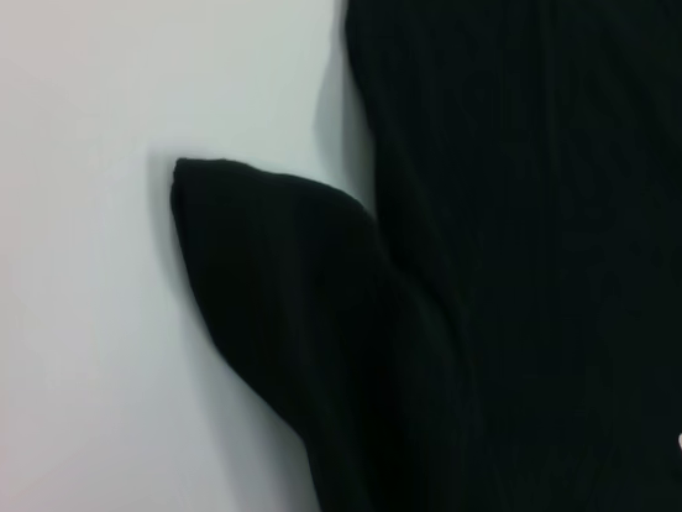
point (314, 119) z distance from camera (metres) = 0.251
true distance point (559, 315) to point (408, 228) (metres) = 0.074
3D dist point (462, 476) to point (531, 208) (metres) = 0.125
